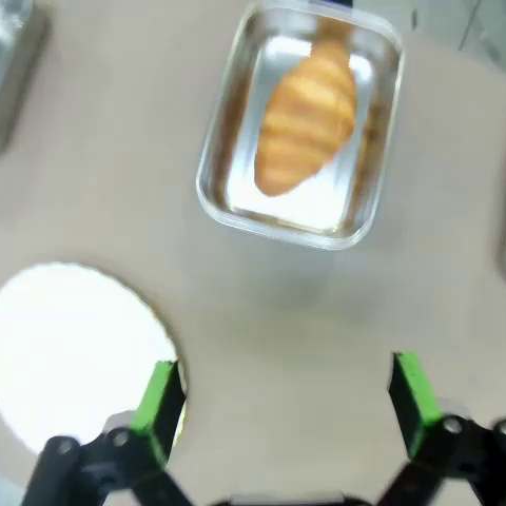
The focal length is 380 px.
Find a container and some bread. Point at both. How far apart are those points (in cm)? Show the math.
Container: pixel (327, 213), depth ≈ 31.2 cm
Bread: pixel (309, 116), depth ≈ 26.5 cm
Gap across the image ≈ 6.9 cm
Depth gap = 31.2 − 26.5 = 4.7 cm
Straight-line distance = √(gap across the image² + depth gap²) = √(6.9² + 4.7²) = 8.3 cm
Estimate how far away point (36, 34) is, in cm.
28.5
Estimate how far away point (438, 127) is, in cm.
30.7
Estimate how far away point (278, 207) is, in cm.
31.4
